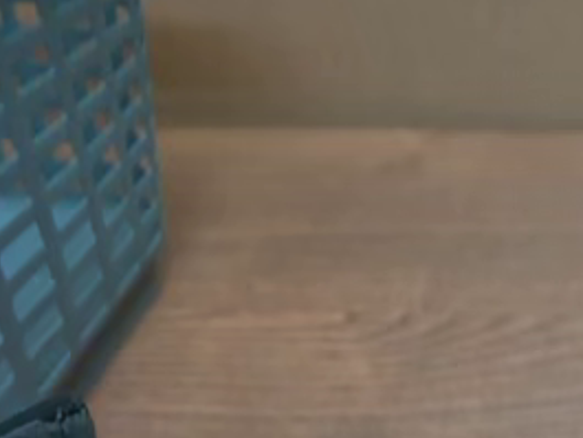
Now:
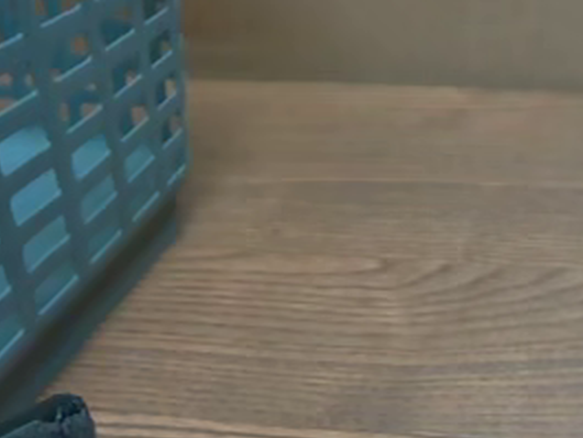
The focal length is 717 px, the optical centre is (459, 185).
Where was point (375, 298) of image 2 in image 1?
[342, 351]
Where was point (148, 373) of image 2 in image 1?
[137, 434]
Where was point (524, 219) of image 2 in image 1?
[476, 265]
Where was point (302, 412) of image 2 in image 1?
out of view
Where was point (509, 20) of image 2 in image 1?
[459, 67]
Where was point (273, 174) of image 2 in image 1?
[242, 227]
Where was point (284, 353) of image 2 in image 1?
[262, 409]
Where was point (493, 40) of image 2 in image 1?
[445, 85]
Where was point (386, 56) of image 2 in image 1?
[344, 101]
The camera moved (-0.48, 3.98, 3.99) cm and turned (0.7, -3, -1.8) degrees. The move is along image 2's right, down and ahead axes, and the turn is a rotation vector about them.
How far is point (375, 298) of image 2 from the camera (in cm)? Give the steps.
Same point in image 1: (342, 351)
Lens distortion: small
Without the rotation = (342, 351) rotated by (-0.7, 3, 1.8) degrees = (375, 356)
Disparity in y = 356 - 298 = 58 px
Pixels from centre = 356 - 185 = 171 px
Depth = (focal length * move down - pixels from centre * move ahead) / disparity = (717 * 3.98 - 171 * 3.99) / 58 = (2853.66 - 682.29) / 58 = 2171.37 / 58 = 37.4 cm
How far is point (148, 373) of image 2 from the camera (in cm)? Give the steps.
Same point in image 1: (137, 434)
Lens distortion: small
Without the rotation = (137, 434) rotated by (-0.7, 3, 1.8) degrees = (172, 429)
Disparity in y = 429 - 373 = 56 px
Pixels from centre = 429 - 185 = 244 px
Depth = (focal length * move down - pixels from centre * move ahead) / disparity = (717 * 3.98 - 244 * 3.99) / 56 = (2853.66 - 973.56) / 56 = 1880.1 / 56 = 33.6 cm
